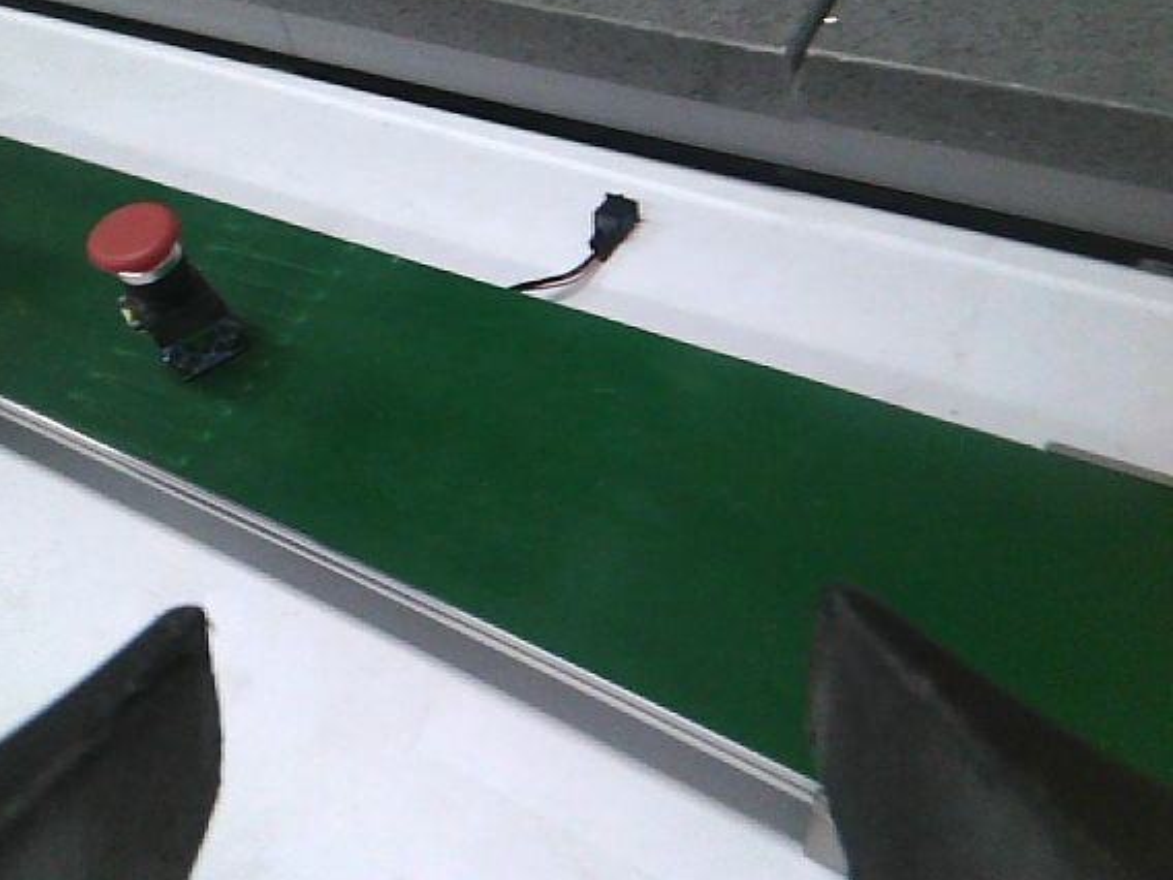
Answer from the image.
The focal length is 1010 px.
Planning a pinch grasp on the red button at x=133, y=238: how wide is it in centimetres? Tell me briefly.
The breadth of the red button at x=133, y=238 is about 3.7 cm.

